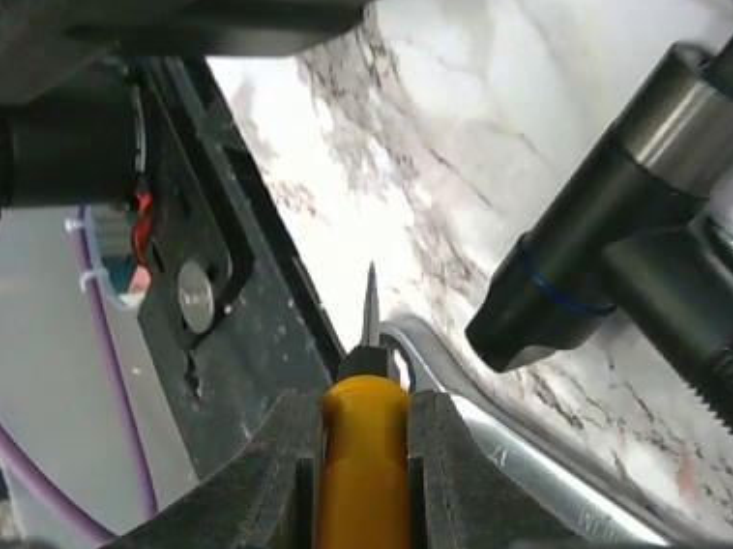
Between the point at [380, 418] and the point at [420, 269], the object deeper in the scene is the point at [420, 269].
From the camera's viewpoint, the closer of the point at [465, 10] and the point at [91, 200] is the point at [465, 10].
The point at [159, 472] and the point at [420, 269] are 229 mm apart.
